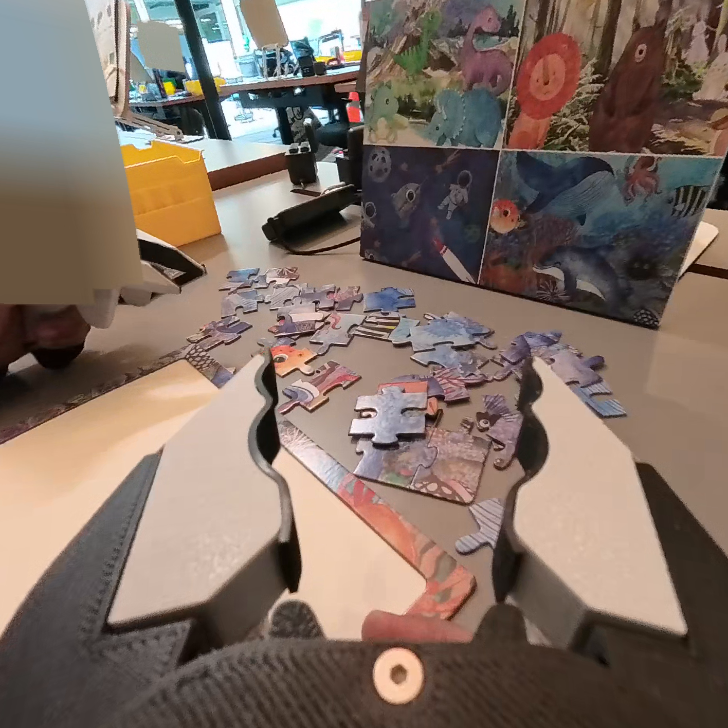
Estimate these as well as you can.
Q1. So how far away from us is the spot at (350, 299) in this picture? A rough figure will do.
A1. 40 centimetres

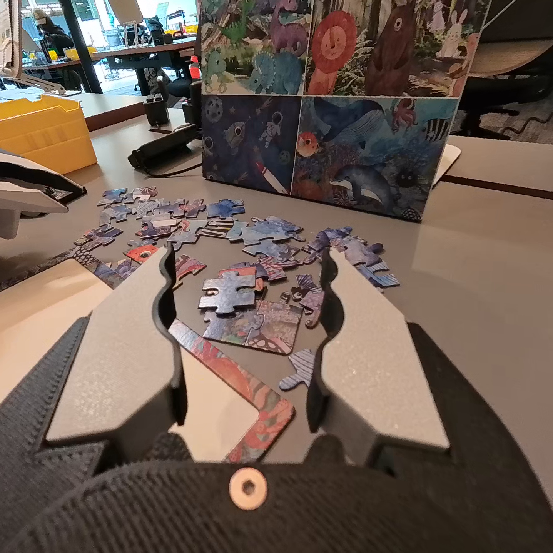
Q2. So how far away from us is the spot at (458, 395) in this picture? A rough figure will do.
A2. 7 centimetres

